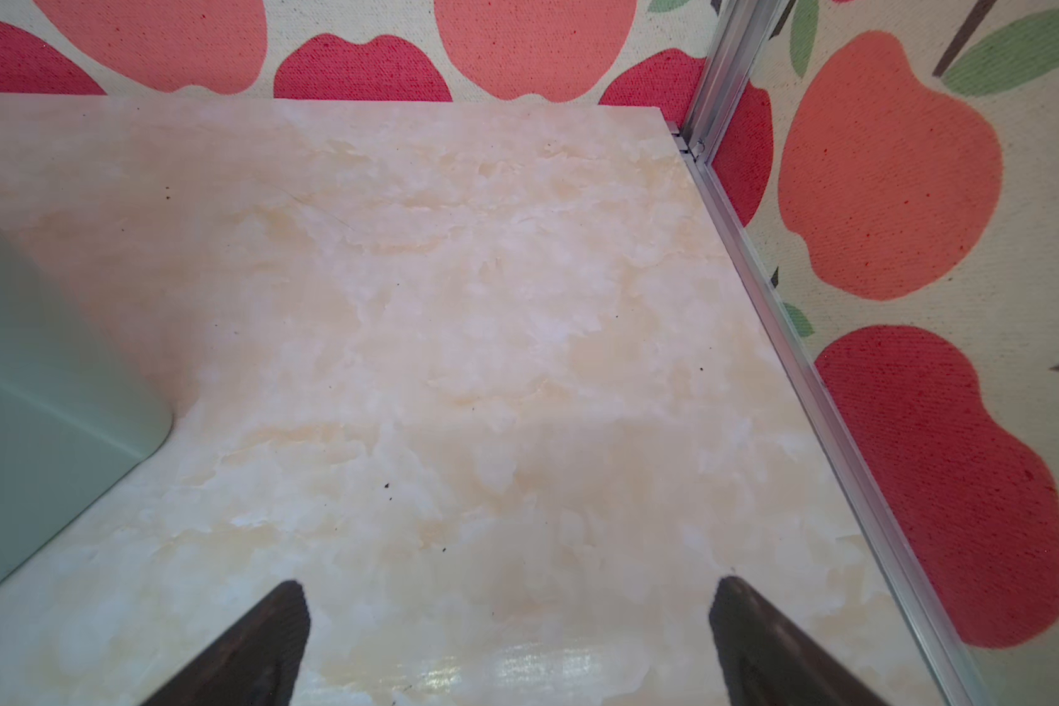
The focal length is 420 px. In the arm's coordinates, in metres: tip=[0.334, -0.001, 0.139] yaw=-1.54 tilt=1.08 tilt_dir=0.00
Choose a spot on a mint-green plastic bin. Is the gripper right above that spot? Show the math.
Mint-green plastic bin: at (30, 418)
Spot straight below the gripper: (489, 640)
Error right in the image ≈ -0.183 m
Error up in the image ≈ 0.065 m
Image right, in the arm's axes = (cos(yaw), sin(yaw)) = (cos(-1.54), sin(-1.54)) = (0.031, -1.000)
Image up, in the arm's axes = (-sin(yaw), cos(yaw)) = (1.000, 0.031)
Move = error right × image right + error up × image up = -0.183 × (0.031, -1.000) + 0.065 × (1.000, 0.031) = (0.059, 0.185) m
Target = tip + move = (0.334, -0.001) + (0.059, 0.185) = (0.393, 0.184) m
Distance to move = √(0.059² + 0.185²) = 0.194 m
Lined up (within 0.02 m)? 0.194 ≥ 0.02, so no
